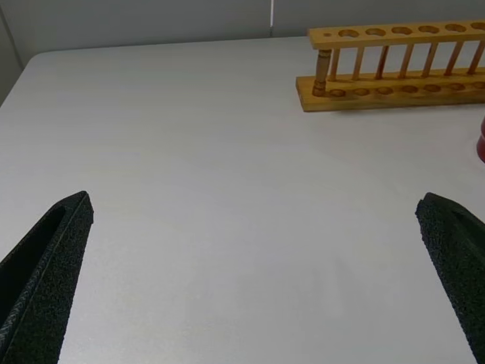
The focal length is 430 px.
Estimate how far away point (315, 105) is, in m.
0.432
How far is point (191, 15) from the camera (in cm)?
53.7
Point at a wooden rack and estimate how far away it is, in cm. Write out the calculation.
Pixel: (331, 91)
Edge pixels: (398, 25), (402, 106)
Apparent size = sqrt((402 - 398)**2 + (106 - 25)**2) = 81 px
True size ~ 7.8 cm
Depth = focal length * true size / apparent size = 430 * 7.8 / 81 = 41.4 cm
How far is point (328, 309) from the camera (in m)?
0.275
